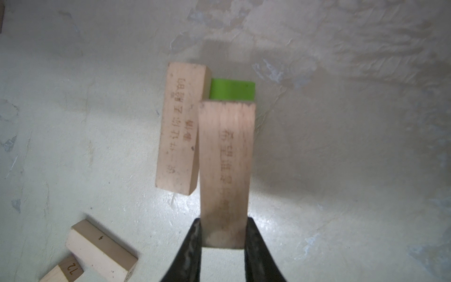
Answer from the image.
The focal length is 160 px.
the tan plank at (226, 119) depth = 0.068 m.
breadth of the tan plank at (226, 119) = 0.024 m.
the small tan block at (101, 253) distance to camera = 0.157 m.
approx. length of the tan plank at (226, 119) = 0.063 m.
